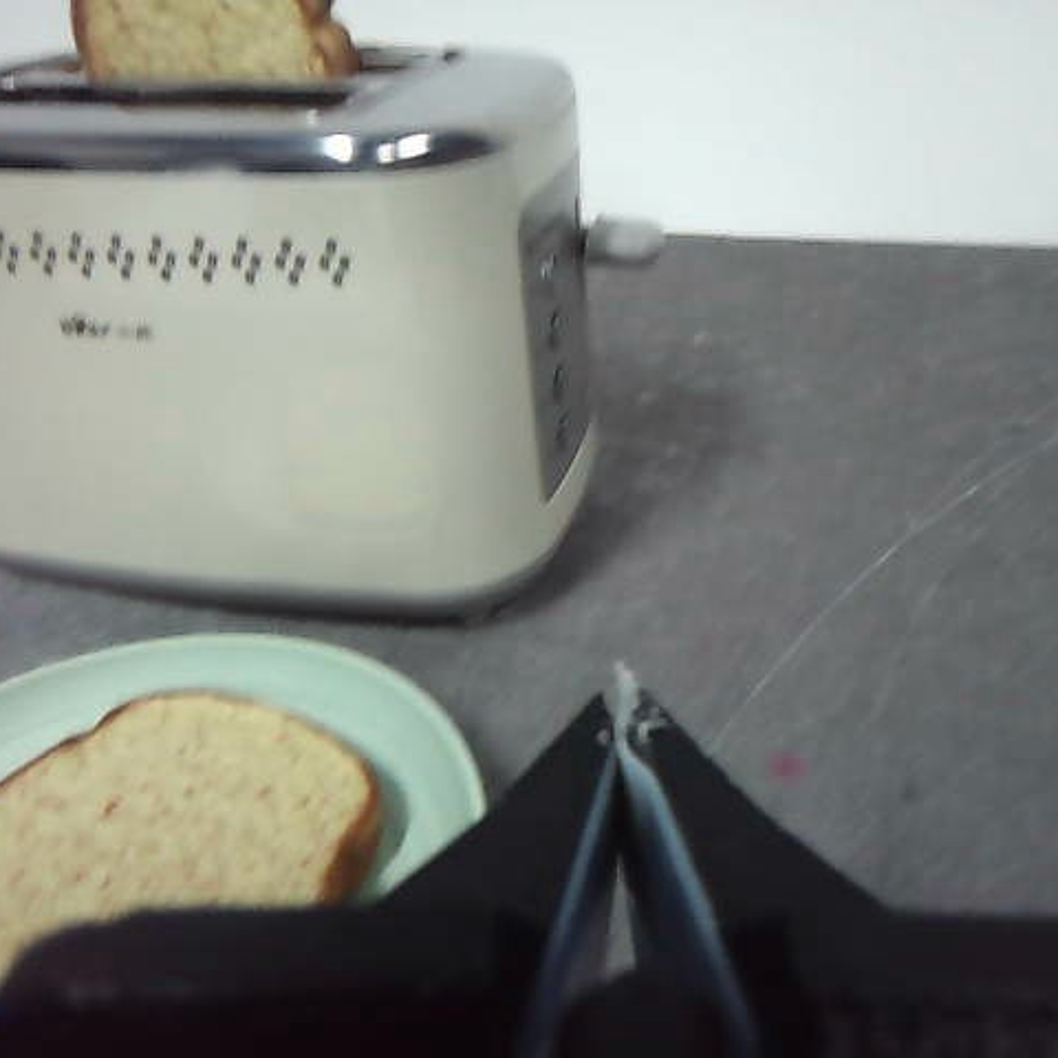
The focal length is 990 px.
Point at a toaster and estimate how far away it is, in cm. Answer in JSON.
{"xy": [245, 340], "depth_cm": 30.7}
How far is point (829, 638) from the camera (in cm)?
36.8
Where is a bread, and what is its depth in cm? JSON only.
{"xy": [128, 38], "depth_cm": 36.5}
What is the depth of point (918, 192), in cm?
71.9
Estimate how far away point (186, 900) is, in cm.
25.7
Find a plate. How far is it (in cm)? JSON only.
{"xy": [358, 699], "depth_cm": 32.2}
